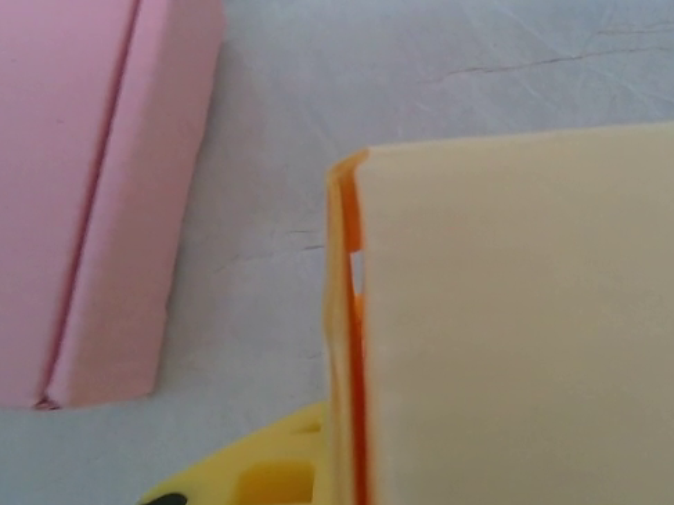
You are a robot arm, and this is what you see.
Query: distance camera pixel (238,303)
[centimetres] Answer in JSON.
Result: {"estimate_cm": 14.1}
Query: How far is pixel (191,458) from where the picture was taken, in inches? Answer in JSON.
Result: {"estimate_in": 5.3}
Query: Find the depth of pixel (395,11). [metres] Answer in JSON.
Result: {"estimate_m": 0.155}
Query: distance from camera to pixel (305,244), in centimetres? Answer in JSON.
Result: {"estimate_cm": 14.3}
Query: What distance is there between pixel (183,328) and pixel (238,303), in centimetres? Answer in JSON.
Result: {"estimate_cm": 1.5}
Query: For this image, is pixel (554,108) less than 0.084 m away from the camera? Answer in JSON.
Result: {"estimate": false}
